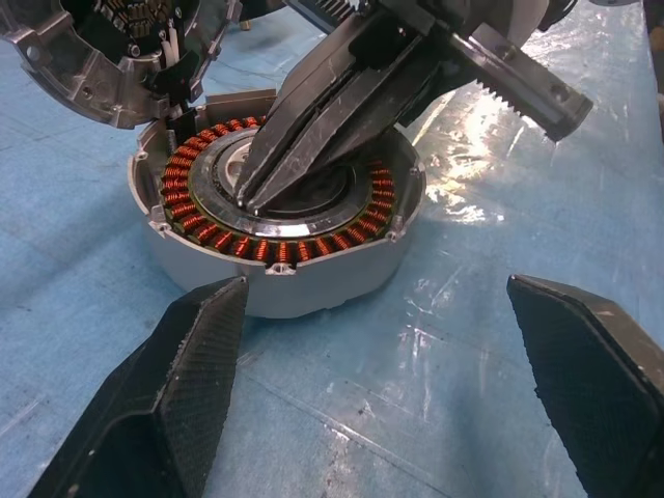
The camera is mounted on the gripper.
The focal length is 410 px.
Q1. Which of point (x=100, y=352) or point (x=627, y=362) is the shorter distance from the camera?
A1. Point (x=627, y=362)

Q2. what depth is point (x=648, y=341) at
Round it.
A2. 7 cm

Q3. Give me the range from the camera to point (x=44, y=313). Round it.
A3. 12 cm

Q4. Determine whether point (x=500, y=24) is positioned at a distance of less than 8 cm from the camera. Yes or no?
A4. No

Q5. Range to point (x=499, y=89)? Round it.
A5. 12 cm

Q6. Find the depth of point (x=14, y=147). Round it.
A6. 17 cm

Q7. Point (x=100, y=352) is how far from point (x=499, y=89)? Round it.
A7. 14 cm

